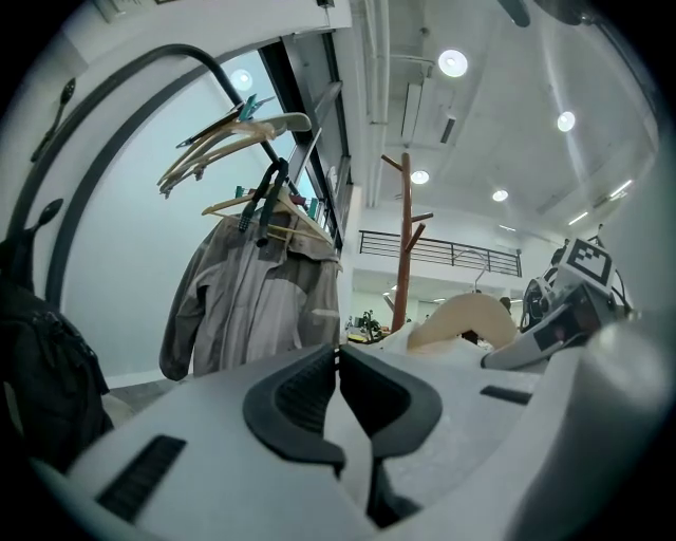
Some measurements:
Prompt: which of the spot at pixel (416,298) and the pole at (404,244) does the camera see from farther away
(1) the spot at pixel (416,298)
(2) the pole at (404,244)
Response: 1

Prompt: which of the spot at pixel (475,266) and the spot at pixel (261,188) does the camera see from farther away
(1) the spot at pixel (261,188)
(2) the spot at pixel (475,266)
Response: 2

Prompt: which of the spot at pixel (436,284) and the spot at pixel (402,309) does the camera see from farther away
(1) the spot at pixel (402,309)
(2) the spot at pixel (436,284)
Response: 2

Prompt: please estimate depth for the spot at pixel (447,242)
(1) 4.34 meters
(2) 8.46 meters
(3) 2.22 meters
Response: 1

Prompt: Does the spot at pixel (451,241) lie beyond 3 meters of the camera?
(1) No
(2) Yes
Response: 2

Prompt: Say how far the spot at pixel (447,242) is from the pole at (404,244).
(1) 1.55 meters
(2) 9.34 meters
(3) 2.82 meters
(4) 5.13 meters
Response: 4

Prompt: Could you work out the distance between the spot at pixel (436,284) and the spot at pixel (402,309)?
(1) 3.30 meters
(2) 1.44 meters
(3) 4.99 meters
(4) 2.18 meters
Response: 3

